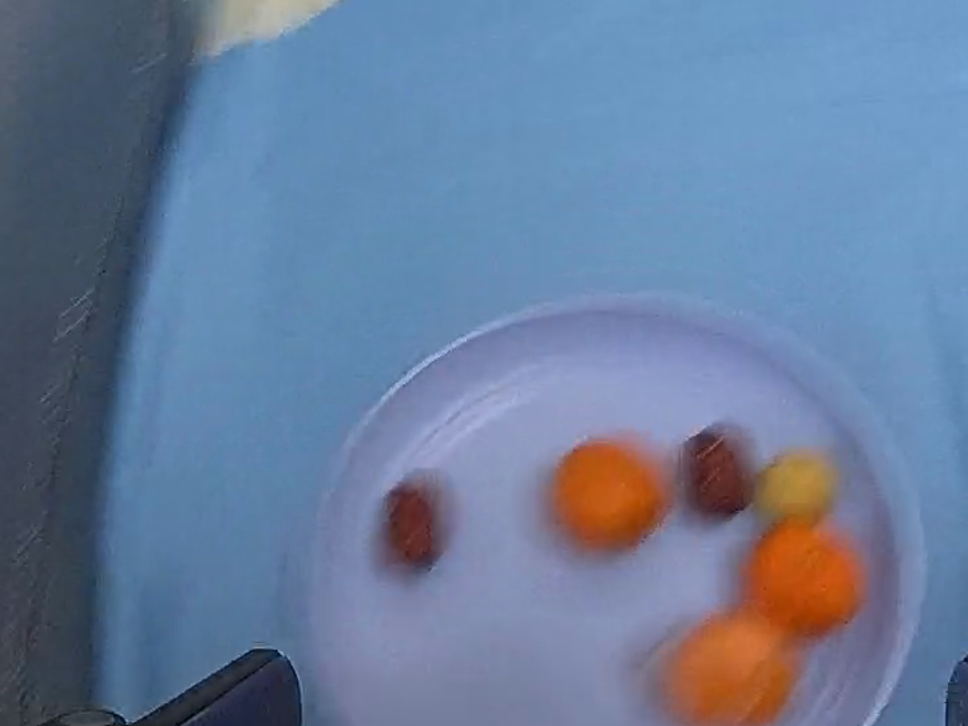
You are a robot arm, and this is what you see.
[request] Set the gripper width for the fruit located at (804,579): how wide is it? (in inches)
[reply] 1.5
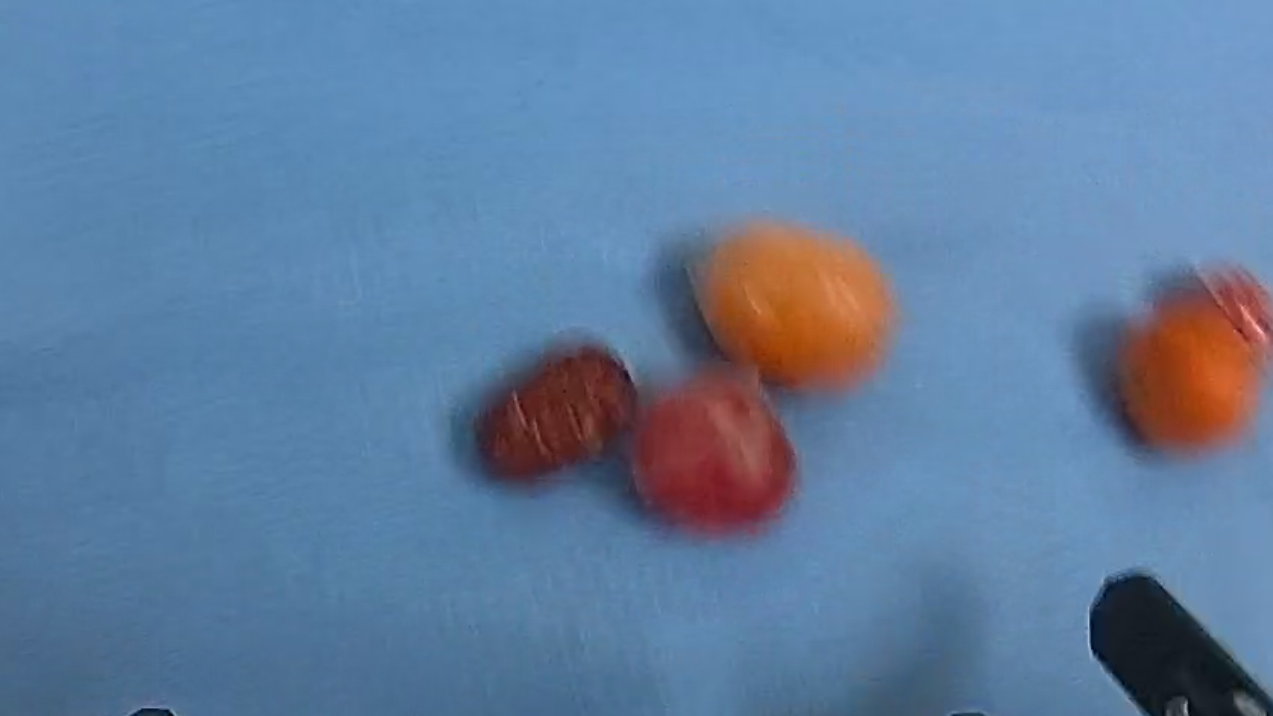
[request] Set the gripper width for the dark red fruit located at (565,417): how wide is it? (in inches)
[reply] 0.8
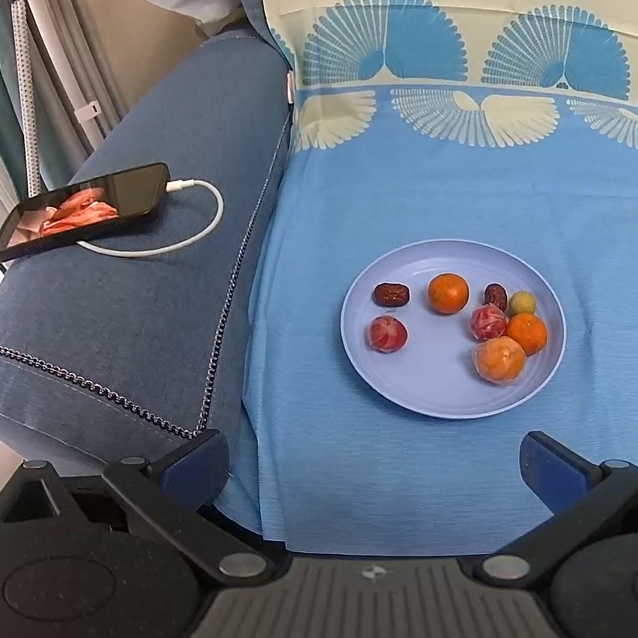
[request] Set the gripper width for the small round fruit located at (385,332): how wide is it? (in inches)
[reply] 1.3
